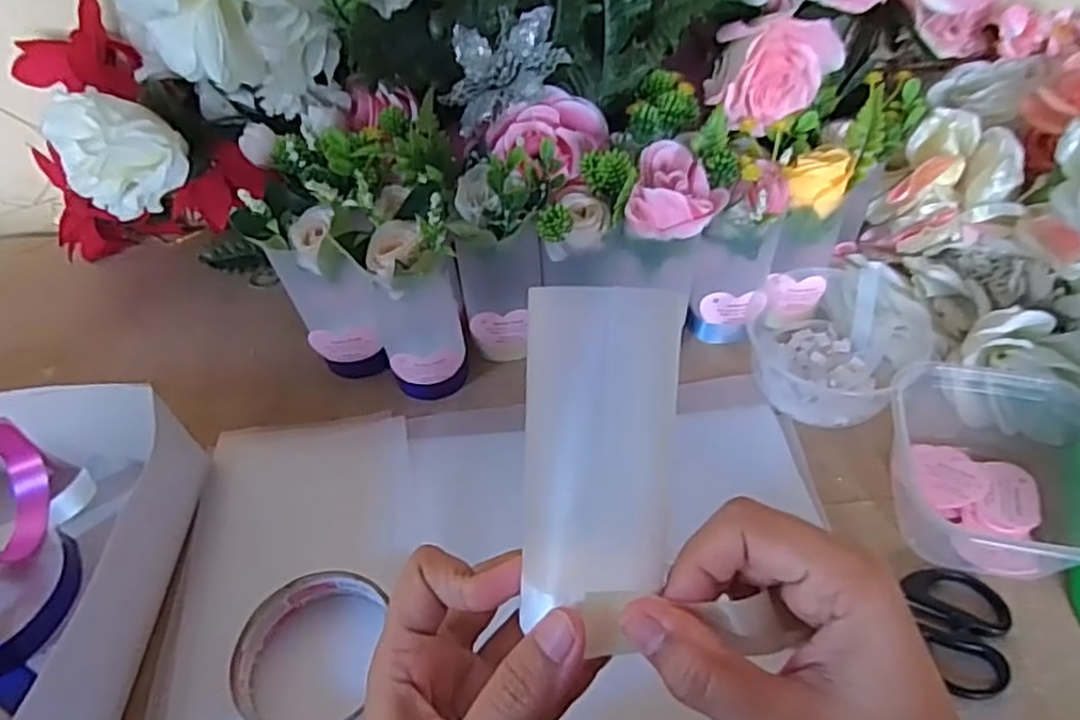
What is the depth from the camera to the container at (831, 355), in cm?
47.5
